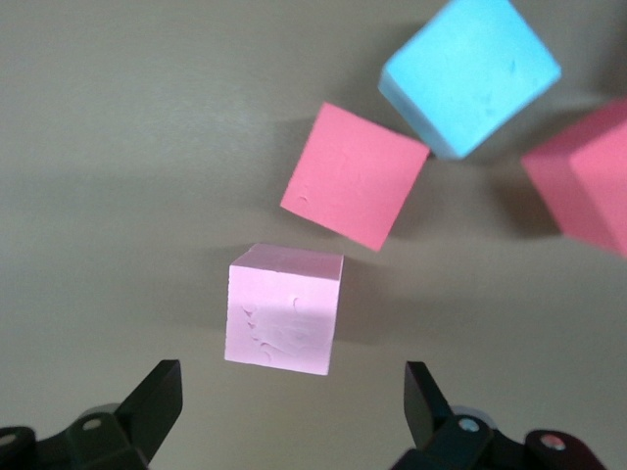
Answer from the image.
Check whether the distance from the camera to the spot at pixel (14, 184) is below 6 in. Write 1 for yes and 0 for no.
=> 0
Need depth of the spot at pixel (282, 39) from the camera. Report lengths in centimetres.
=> Close to 24.4 cm.
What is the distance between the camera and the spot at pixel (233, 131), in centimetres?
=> I'd estimate 25.9 cm.
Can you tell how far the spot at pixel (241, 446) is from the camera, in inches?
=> I'd estimate 12.3 in.
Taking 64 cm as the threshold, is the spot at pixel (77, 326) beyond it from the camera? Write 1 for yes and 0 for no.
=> 0
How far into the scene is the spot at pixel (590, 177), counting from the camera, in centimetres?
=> Maybe 18.7 cm.
